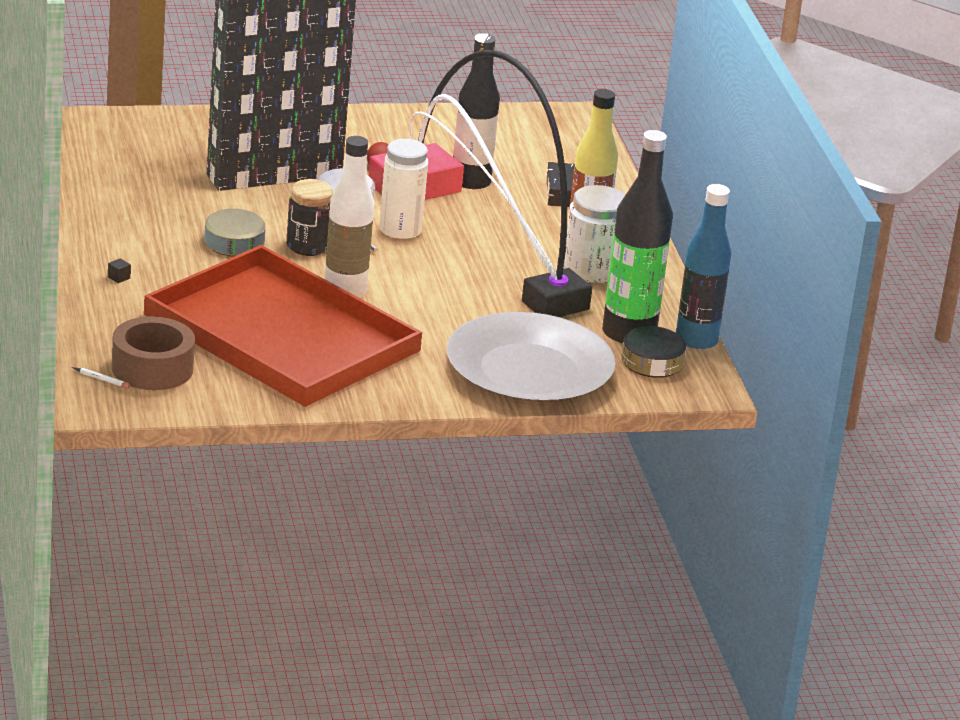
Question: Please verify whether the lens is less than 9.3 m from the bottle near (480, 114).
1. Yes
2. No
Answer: 1. Yes

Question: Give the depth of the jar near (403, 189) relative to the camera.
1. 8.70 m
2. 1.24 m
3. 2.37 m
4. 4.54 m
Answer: 4. 4.54 m

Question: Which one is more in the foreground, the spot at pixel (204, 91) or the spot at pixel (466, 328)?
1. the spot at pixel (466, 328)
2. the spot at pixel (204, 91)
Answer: 1. the spot at pixel (466, 328)

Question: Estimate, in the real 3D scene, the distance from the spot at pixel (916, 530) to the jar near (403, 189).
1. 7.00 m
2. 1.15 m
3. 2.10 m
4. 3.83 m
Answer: 2. 1.15 m

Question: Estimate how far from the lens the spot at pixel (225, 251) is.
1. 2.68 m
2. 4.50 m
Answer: 2. 4.50 m

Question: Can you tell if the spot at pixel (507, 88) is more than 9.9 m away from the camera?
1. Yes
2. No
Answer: 2. No

